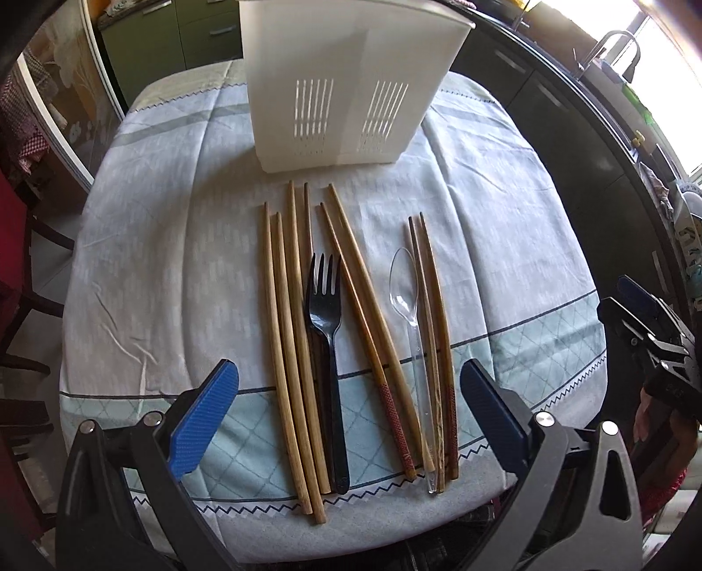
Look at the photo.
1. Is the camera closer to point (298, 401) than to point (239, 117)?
yep
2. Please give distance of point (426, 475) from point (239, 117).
The distance of point (426, 475) from point (239, 117) is about 40.1 centimetres.
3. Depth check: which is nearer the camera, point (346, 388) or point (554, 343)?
Looking at point (346, 388) and point (554, 343), the camera sits closer to point (346, 388).
